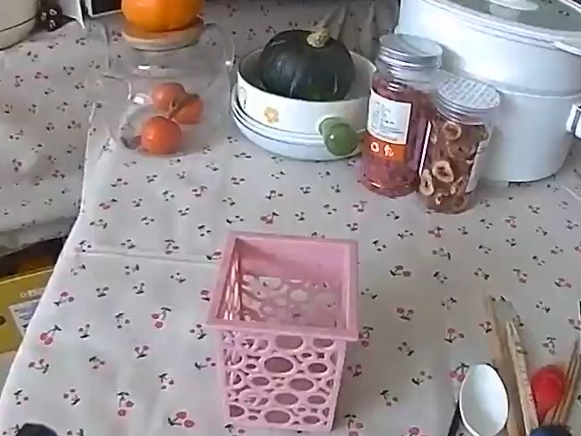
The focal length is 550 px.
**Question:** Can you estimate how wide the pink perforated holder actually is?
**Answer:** My estimate is 72 millimeters.

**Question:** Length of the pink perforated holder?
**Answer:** 117 millimeters or so.

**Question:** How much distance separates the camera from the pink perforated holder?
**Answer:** 348 millimeters.

